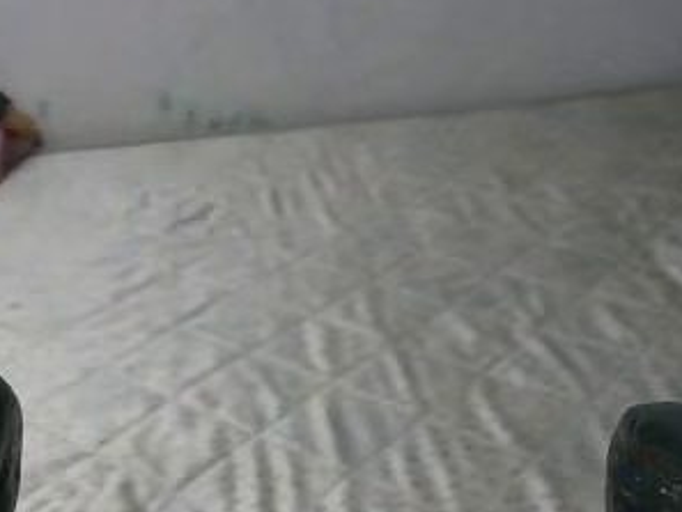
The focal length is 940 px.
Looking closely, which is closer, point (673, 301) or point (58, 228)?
point (673, 301)

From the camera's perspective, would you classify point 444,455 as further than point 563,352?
No

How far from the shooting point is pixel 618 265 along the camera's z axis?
1003 millimetres

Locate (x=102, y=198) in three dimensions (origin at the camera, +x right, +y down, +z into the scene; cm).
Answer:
(-31.4, -7.4, 122.4)

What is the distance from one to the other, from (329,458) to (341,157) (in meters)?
0.66

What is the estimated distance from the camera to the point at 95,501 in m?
0.68

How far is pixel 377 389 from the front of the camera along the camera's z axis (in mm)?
811

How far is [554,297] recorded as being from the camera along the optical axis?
0.95m

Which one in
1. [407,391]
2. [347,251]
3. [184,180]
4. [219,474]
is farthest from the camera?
[184,180]

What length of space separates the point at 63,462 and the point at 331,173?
64.1cm

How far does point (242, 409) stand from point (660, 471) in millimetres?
712

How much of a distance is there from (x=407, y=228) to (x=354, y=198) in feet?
0.36

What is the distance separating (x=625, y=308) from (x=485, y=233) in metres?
0.21

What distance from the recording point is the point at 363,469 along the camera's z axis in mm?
712

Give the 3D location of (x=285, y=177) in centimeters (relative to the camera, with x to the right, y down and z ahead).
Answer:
(-7.5, -10.1, 126.1)

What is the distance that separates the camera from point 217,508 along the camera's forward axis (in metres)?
0.67

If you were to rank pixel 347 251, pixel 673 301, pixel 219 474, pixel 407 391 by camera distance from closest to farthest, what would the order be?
pixel 219 474, pixel 407 391, pixel 673 301, pixel 347 251

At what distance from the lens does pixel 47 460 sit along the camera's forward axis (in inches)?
28.86

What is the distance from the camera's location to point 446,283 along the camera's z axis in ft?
3.21

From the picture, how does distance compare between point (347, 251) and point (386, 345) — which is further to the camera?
point (347, 251)

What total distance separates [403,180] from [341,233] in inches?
6.77

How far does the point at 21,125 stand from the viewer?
136.5cm

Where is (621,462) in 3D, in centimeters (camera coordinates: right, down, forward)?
(3.0, 2.3, 10.3)
